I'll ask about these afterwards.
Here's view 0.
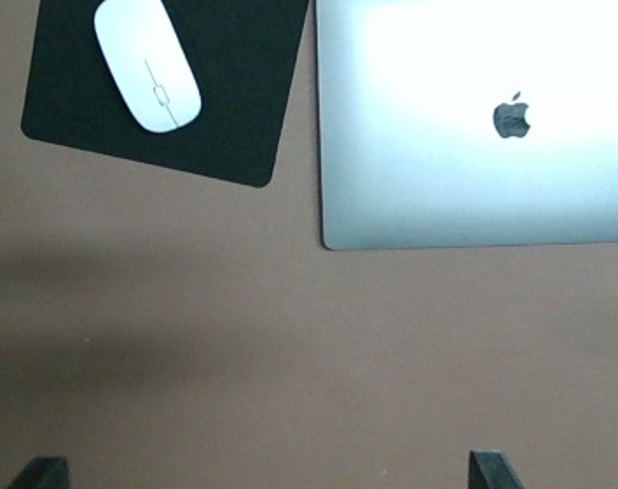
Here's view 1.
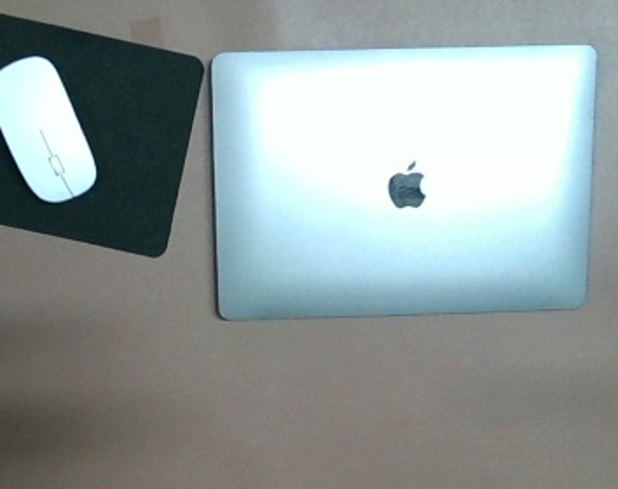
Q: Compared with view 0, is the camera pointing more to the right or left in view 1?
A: Right
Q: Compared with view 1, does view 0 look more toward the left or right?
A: Left
